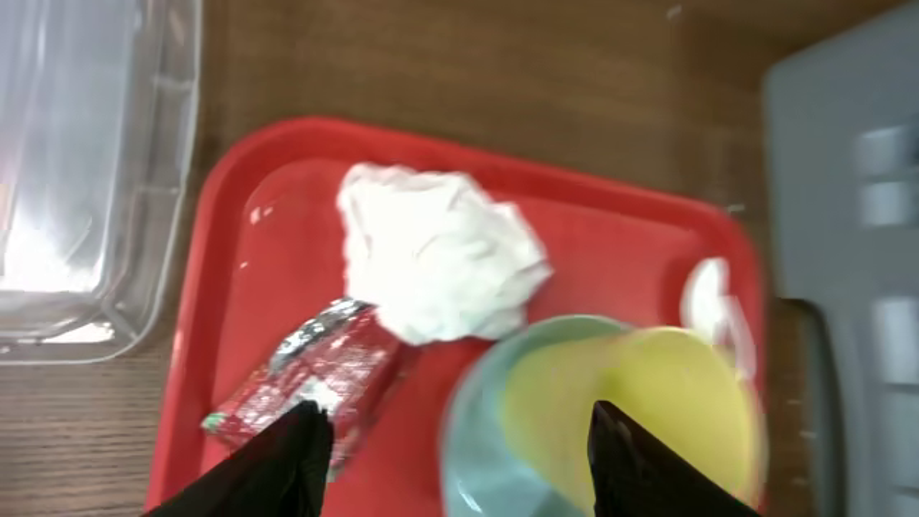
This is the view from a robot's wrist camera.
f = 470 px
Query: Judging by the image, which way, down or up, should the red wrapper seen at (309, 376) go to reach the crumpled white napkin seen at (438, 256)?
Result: up
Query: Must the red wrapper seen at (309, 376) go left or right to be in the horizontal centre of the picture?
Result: right
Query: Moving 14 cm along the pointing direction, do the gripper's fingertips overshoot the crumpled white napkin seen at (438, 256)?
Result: Yes.
